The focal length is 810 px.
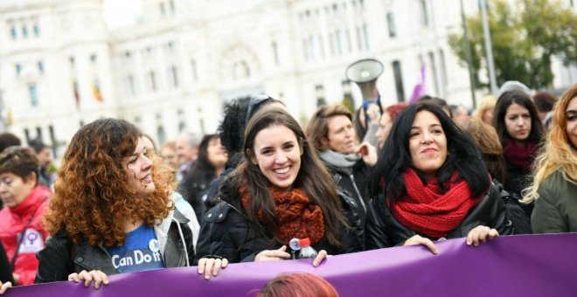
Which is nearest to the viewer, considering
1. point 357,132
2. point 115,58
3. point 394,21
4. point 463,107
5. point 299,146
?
point 299,146

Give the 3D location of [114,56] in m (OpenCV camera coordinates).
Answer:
(-13.20, -7.02, 61.28)

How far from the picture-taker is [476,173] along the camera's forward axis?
12.2ft

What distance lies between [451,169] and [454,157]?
0.29 feet

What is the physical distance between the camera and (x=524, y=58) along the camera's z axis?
26.9 m

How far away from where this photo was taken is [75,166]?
3.67m

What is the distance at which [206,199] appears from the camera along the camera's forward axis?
458 centimetres

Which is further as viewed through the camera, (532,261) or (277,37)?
(277,37)

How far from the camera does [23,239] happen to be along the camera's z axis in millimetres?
5188

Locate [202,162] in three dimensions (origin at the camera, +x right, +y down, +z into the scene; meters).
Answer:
(-0.81, 0.14, 7.57)

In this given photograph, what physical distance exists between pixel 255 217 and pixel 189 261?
463 mm

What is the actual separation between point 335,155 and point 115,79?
57.6 metres

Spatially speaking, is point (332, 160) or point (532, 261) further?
point (332, 160)

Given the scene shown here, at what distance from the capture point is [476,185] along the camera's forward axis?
3686 millimetres

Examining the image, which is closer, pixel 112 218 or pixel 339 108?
pixel 112 218

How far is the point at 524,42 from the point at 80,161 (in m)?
24.4

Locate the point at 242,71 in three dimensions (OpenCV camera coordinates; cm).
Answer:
(-314, -529, 5506)

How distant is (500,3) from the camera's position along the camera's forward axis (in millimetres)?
28000

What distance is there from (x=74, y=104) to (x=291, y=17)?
59.2ft

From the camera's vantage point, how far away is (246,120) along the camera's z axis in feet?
16.5

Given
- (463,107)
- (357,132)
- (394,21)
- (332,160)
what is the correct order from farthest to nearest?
1. (394,21)
2. (463,107)
3. (357,132)
4. (332,160)

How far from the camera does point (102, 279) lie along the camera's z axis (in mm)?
3439

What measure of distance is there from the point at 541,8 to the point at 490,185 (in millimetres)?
24822
